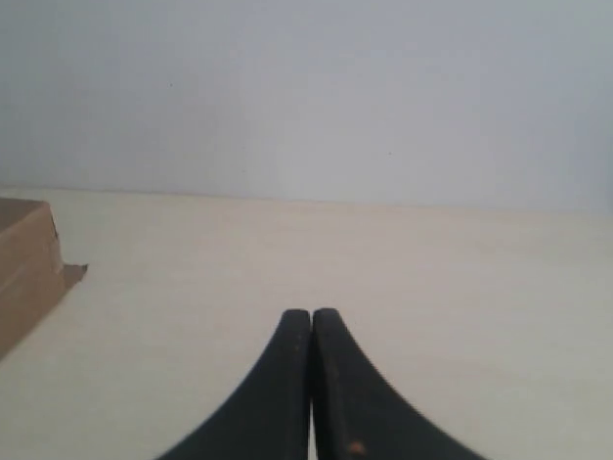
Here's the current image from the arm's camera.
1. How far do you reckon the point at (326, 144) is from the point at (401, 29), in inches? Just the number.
7.2
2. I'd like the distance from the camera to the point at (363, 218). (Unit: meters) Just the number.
0.698
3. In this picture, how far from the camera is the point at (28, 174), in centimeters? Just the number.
74.3
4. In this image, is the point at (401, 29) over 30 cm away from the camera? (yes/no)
yes
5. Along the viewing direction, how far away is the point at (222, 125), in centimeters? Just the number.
69.5
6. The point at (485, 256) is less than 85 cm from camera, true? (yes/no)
yes
